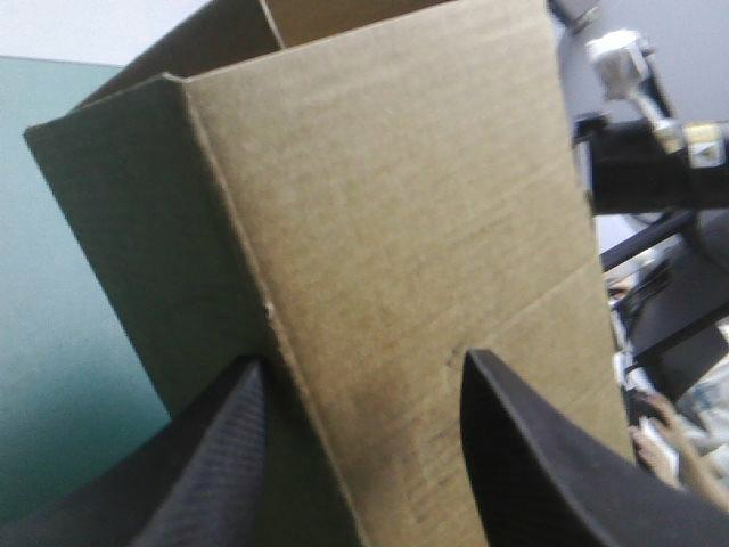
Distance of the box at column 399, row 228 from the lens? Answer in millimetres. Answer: ~127 millimetres.
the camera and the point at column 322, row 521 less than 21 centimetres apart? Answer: Yes.
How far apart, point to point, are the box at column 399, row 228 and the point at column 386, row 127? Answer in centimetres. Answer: ~2.3 centimetres.
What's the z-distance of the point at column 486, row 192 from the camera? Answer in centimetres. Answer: ~14.6 centimetres.
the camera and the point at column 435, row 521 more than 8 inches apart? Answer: No.
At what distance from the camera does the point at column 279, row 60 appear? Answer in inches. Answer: ~4.2 inches.
